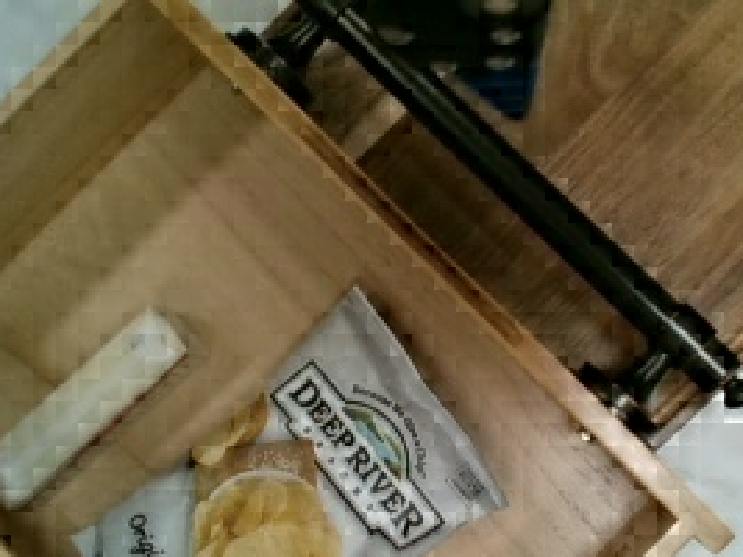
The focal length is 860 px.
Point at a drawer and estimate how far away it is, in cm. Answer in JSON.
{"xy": [45, 263], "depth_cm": 46.2}
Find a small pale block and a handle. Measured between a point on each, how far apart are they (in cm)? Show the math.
Small pale block: at (82, 410), depth ≈ 41.9 cm
Handle: at (530, 210), depth ≈ 38.9 cm
Difference across the image ≈ 23.6 cm
Depth difference = 41.9 - 38.9 = 3.0 cm
Distance = √(difference across the image² + depth difference²) = √(23.6² + 3.0²) = 23.8 cm
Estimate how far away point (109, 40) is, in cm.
40.0
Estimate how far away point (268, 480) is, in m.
0.40
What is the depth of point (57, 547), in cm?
44.0
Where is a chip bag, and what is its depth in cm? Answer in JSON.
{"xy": [296, 513], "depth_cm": 39.9}
